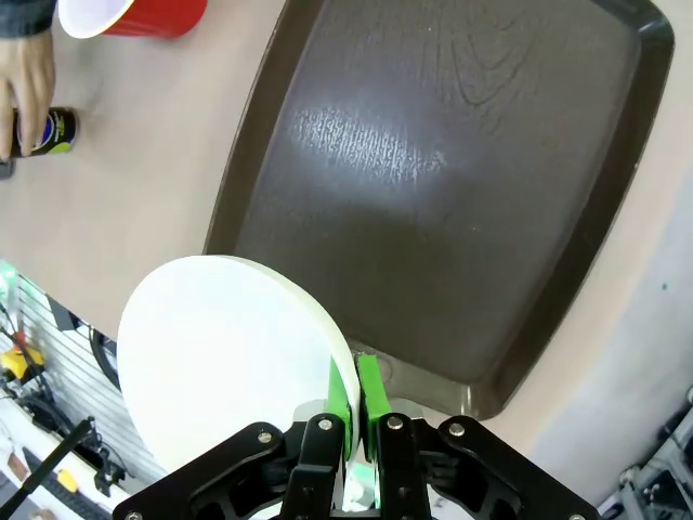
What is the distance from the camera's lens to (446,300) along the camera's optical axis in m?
0.31

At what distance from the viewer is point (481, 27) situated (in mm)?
239

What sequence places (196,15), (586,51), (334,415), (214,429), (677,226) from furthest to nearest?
(677,226) > (196,15) > (586,51) > (214,429) > (334,415)

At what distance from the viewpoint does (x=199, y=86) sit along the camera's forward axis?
0.967ft

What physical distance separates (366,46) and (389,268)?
0.17 m

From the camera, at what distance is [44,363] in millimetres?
666

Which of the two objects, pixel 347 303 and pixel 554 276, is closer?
pixel 554 276

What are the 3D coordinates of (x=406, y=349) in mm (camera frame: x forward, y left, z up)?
(332, -51, -70)

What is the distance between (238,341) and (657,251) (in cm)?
152.4

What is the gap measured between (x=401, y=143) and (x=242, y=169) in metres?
0.12

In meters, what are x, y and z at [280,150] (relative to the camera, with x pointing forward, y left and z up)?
(0.298, 0.052, 0.093)

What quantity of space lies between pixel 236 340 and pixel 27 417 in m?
0.94

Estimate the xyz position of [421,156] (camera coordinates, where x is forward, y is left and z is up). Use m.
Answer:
(0.279, -0.055, 0.082)

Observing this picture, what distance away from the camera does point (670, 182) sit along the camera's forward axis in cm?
24.6

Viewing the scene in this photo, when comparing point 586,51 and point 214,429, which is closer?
point 214,429

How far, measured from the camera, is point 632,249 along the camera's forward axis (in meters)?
0.27

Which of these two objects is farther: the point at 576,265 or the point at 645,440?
the point at 645,440

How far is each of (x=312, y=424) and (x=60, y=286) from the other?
45.9 cm

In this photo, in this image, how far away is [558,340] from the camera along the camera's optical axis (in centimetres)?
30.7

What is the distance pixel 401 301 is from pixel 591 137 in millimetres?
203

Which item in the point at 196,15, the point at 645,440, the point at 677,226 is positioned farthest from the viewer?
the point at 645,440

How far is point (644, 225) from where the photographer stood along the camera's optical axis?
0.26 metres

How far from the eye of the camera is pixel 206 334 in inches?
5.99
